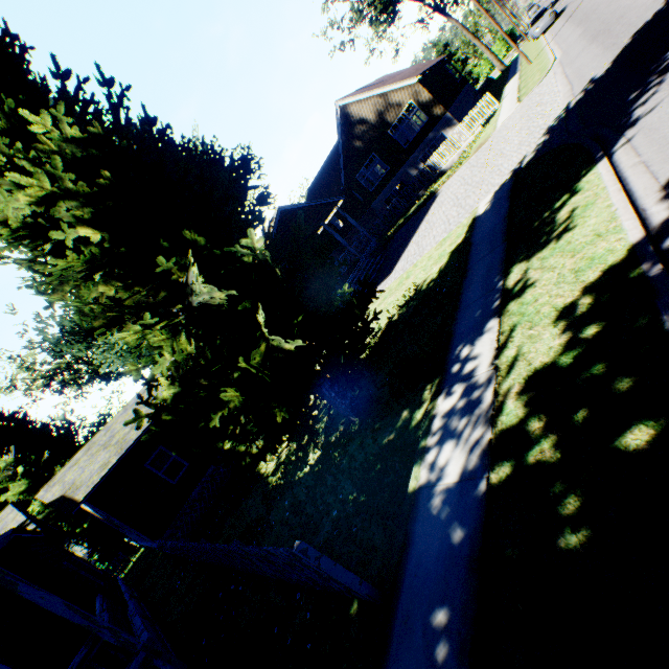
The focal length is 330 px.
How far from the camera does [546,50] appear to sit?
2164 centimetres

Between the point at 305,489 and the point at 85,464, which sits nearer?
the point at 305,489

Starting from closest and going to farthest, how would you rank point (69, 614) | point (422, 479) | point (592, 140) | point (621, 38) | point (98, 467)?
point (422, 479) < point (69, 614) < point (592, 140) < point (621, 38) < point (98, 467)

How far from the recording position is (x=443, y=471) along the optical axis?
176 inches

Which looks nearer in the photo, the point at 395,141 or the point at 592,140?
the point at 592,140

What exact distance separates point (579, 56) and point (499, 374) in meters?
16.5

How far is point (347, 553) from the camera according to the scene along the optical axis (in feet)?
17.1

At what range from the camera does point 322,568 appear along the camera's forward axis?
3.86 metres

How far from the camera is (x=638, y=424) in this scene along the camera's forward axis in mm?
2906

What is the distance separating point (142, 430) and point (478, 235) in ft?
48.8

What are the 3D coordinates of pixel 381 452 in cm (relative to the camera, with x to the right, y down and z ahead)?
(87, 220, 627)

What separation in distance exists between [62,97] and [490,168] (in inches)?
543

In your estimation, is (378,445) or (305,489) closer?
(378,445)

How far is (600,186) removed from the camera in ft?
19.2

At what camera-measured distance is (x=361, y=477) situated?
6.21m

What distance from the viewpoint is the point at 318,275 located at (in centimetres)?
676

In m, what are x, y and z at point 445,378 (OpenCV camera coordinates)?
(1.97, 0.79, 5.93)

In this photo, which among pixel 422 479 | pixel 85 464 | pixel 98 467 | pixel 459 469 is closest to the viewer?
pixel 459 469

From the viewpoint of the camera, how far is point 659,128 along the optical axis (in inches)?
227

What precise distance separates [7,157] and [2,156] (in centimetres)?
22

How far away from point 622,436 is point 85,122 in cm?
939

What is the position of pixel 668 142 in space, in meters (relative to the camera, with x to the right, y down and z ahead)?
(5.29, -3.04, 5.30)

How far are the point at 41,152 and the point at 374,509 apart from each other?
26.5 feet
